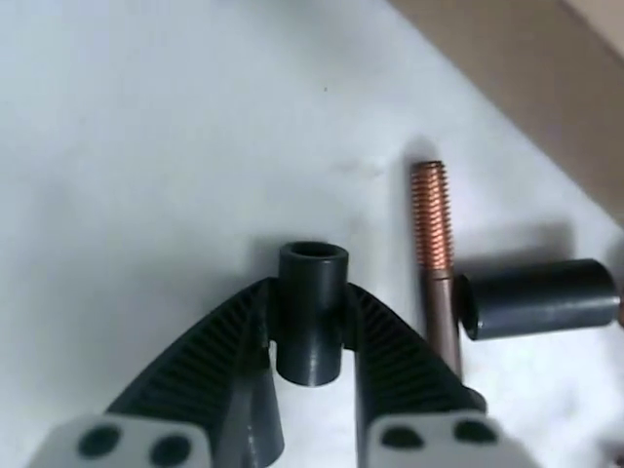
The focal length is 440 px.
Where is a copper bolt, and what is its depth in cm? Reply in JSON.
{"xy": [434, 249], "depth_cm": 11.1}
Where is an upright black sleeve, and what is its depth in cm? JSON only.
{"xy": [312, 327], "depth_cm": 11.4}
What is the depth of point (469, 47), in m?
0.103
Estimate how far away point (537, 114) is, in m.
0.107
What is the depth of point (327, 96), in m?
0.109
